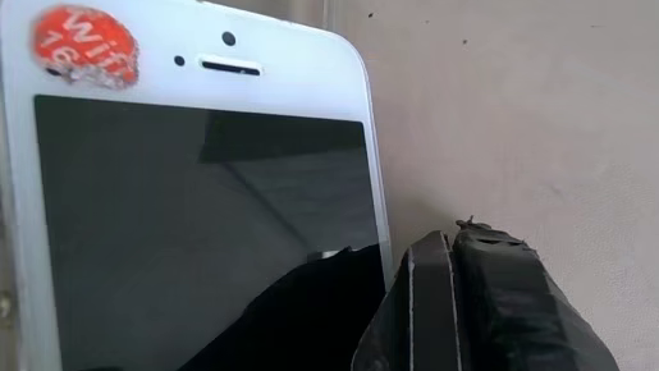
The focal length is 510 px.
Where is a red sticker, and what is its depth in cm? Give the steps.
Pixel: (85, 41)
Edge pixels: (81, 81), (90, 8)
Apparent span = sqrt((90 - 81)**2 + (81 - 8)**2) = 74 px
Actual span ~ 1.1 cm
Distance from the camera = focal length * actual span / apparent span = 510 * 1.1 / 74 = 7.6 cm
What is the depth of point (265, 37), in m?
0.09
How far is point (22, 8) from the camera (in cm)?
7.0
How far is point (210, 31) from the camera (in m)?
0.09
